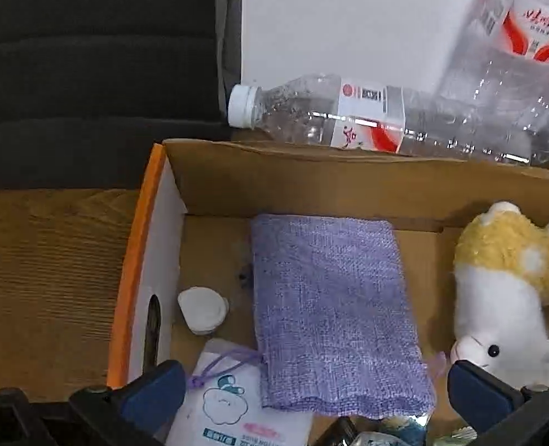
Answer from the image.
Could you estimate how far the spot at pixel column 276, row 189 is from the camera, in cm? 25.0 centimeters
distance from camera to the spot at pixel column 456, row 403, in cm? 11.6 centimeters
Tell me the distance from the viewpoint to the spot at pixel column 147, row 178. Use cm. 20.5 centimeters
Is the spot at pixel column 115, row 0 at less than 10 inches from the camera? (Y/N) Y
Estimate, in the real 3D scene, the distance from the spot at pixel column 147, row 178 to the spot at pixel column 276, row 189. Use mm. 80 millimeters
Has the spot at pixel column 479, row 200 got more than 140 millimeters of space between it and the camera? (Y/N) Y
